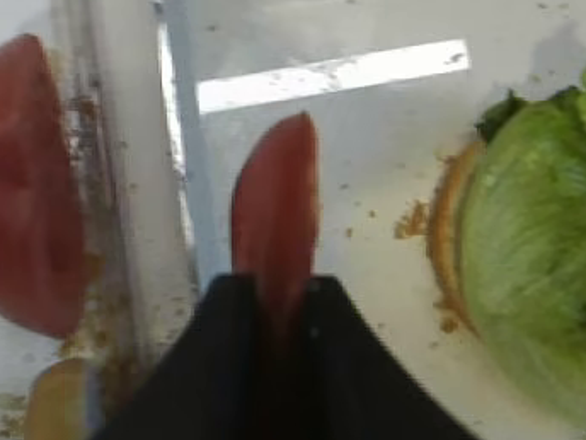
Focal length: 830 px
[request] How much distance separates the camera from the point at (195, 125)? [millimeters] Roughly is fine.
[reply] 278
[request] Is it the case that the point at (280, 265) is closer to the camera than the point at (157, 188)? Answer yes or no.
[reply] Yes
[request] Give me the range from the camera to the point at (368, 355). [millimeters] Roughly is fine.
[reply] 94
[request] Work out how far the point at (239, 311) is from the camera's viewpoint. [millimeters] Roughly is fine.
[reply] 105
[request] From where this photo was taken, how far away is the point at (392, 225)? [millimeters] Roughly is fine.
[reply] 285
[request] The point at (537, 121) is how far from the camera? [millimeters] Roughly is fine.
[reply] 258
[request] Give an estimate of the distance between the point at (368, 355) and the point at (392, 225). [millimeters] Roughly is fine.
[reply] 194
